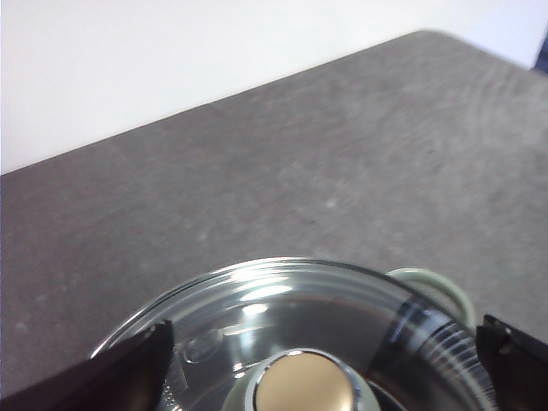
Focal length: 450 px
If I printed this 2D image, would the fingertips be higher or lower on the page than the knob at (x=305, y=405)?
higher
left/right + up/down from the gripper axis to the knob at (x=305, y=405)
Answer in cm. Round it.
1 to the left, 5 down
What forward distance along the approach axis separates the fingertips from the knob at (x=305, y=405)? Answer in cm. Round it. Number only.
3
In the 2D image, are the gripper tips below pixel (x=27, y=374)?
no
